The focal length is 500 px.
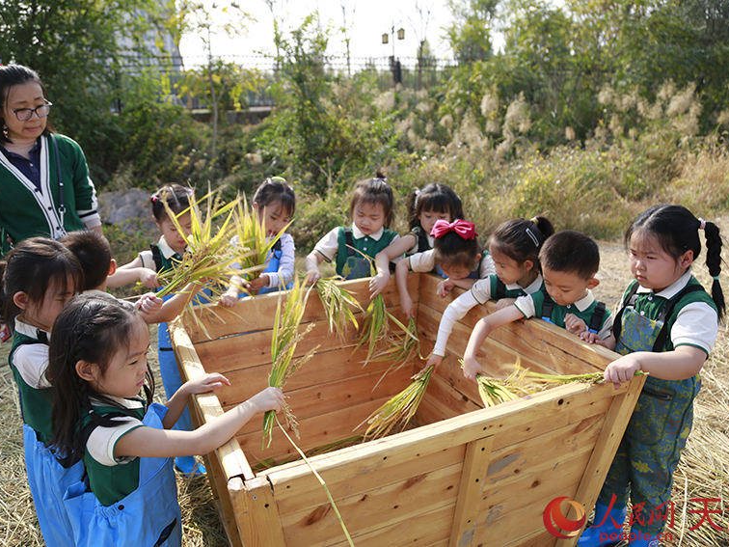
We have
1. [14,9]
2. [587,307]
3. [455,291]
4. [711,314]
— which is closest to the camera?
[711,314]

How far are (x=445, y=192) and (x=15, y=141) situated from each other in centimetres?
241

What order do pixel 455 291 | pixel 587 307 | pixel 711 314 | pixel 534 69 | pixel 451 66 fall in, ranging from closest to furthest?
pixel 711 314 → pixel 587 307 → pixel 455 291 → pixel 534 69 → pixel 451 66

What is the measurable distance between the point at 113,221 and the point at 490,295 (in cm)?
628

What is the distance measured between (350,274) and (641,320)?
74.0 inches

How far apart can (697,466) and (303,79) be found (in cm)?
746

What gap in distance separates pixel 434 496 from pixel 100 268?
1.61 m

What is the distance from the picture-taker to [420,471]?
1562mm

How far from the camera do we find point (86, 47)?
7.66 m

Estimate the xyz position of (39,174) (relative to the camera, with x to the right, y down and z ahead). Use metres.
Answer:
(-1.69, -0.52, 2.55)

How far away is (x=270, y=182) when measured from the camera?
10.3ft

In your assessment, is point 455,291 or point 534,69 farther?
point 534,69

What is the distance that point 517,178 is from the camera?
7.66 metres

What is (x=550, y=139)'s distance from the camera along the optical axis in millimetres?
11312

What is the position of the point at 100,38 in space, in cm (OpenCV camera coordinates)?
(-405, -361, 757)

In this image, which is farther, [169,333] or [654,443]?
[169,333]

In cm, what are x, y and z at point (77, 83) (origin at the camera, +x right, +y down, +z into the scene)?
(-436, -289, 750)

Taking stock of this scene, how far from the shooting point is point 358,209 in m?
3.20

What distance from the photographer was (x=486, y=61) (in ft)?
44.8

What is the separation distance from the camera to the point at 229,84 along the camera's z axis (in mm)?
9714

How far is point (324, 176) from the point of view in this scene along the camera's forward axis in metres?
8.18

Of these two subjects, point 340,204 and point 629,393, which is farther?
point 340,204

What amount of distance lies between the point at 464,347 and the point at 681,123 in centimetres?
903
